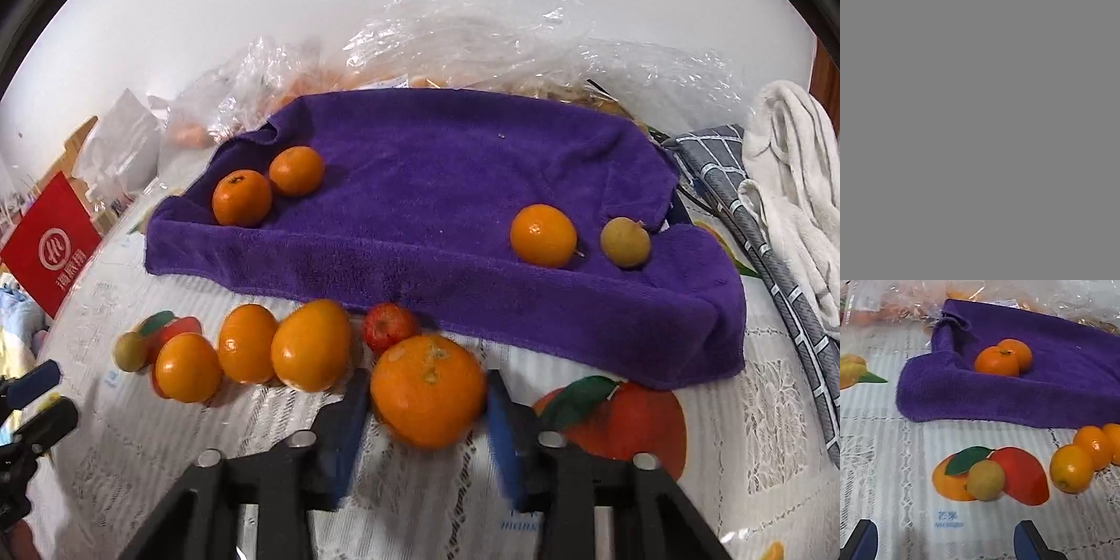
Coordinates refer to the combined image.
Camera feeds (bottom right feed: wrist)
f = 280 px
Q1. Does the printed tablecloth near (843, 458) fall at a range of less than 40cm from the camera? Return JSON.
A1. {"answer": true}

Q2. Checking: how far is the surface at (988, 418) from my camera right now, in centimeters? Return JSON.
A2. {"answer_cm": 22.9}

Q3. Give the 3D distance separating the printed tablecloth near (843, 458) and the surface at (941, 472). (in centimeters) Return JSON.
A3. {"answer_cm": 6.9}

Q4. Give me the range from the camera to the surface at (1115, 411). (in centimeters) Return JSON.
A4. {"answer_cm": 24.1}

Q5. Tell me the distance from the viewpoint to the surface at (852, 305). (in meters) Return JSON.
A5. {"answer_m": 0.313}

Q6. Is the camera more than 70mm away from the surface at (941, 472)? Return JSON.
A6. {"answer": true}

